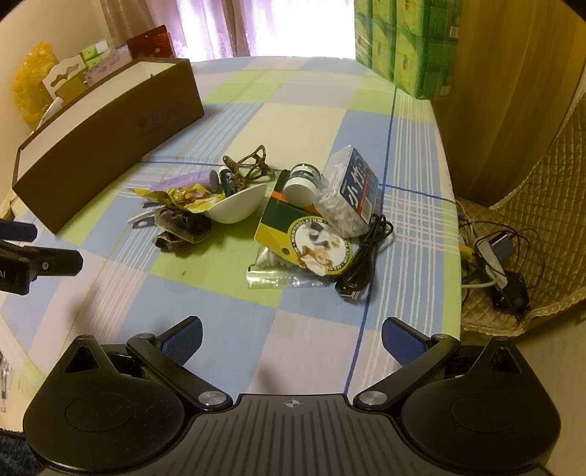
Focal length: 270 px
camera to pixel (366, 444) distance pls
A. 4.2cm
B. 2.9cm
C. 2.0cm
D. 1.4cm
A

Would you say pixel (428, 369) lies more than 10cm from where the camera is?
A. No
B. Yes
A

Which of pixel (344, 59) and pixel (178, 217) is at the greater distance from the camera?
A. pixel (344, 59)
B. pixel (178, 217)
A

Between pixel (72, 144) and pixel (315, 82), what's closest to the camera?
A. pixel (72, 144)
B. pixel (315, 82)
A

